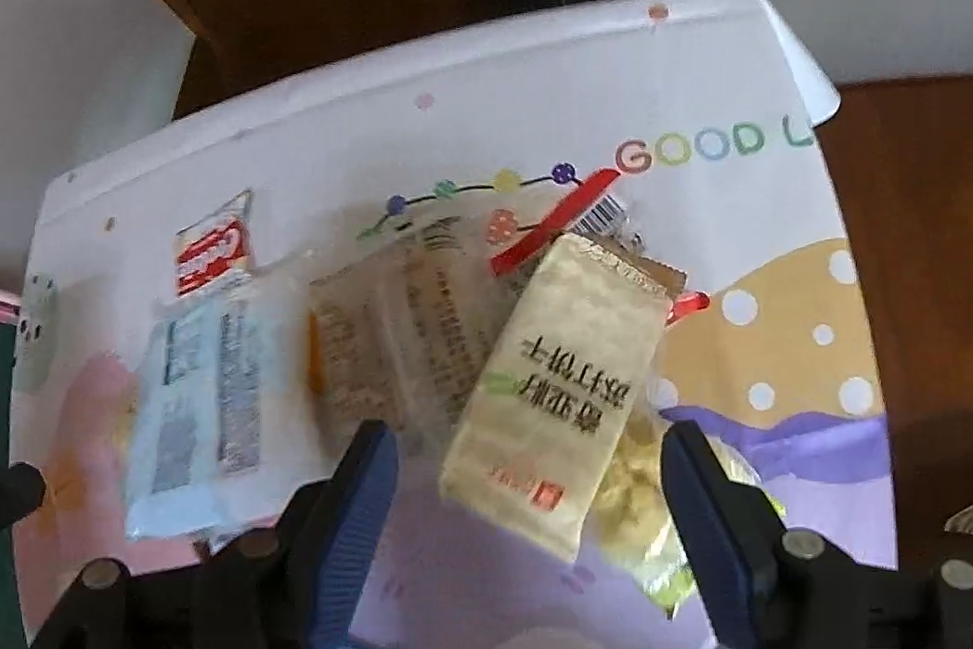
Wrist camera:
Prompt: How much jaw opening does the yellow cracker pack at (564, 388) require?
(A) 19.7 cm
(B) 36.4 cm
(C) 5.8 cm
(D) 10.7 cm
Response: (C)

